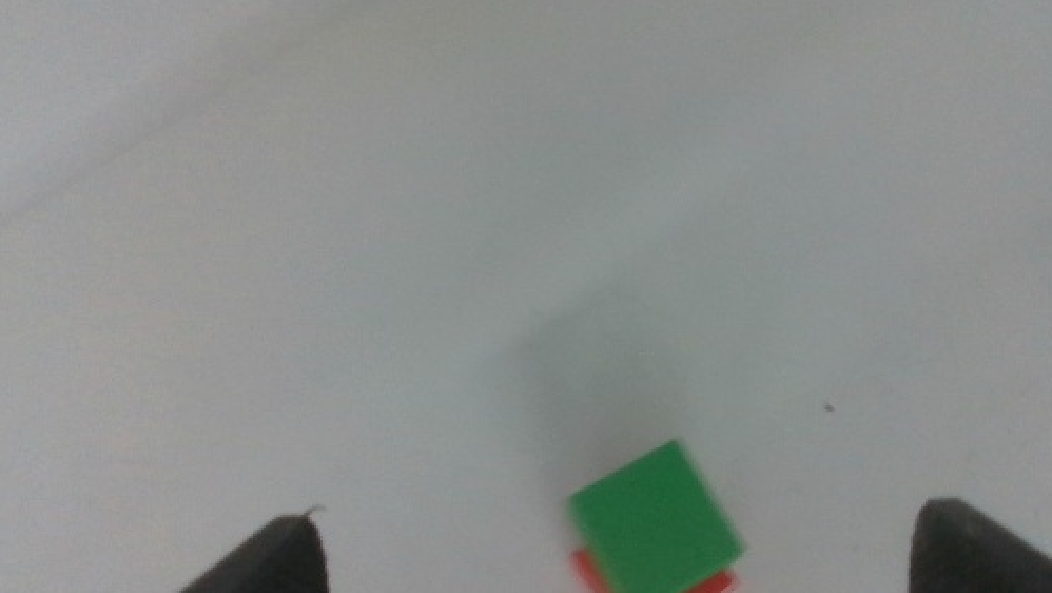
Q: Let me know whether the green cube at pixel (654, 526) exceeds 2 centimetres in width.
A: Yes
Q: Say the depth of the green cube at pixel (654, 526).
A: 357 millimetres
